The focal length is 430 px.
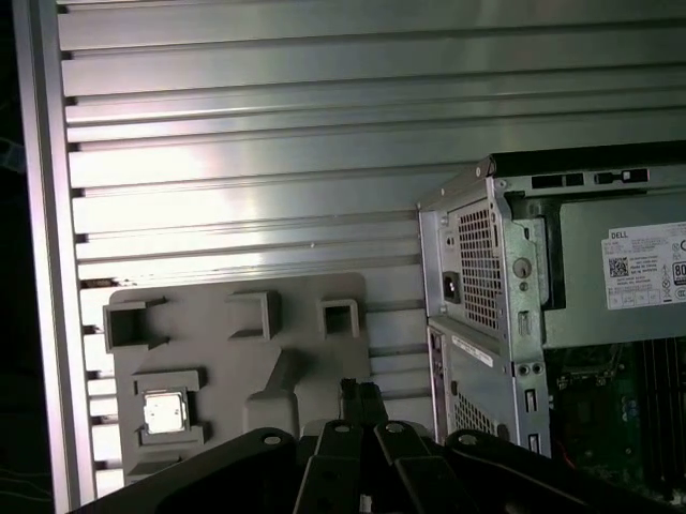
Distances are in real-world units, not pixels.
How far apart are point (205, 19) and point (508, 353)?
14.35 inches

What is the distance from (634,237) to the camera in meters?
0.222

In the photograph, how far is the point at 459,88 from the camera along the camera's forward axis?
37.5cm

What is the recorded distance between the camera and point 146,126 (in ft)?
1.207

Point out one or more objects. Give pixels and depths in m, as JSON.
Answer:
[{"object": "cpu", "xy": [163, 412], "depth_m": 0.350}, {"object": "grey fixture plate", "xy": [303, 365], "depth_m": 0.368}]

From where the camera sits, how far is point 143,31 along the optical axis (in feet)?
1.203

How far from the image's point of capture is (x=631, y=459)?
1.214 feet

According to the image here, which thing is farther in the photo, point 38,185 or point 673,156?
point 38,185

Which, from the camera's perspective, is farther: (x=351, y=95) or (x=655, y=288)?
(x=351, y=95)

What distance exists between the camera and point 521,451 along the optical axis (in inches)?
3.98

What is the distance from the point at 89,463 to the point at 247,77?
1.197 feet

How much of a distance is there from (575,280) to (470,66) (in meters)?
0.240

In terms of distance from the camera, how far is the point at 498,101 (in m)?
0.376

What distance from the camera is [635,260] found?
0.222m

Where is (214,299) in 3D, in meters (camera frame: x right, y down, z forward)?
(-0.108, 0.029, 0.365)

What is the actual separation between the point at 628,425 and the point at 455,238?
23.7 centimetres

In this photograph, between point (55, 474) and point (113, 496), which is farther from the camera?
point (55, 474)

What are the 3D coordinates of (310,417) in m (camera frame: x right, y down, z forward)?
(-0.027, 0.132, 0.368)
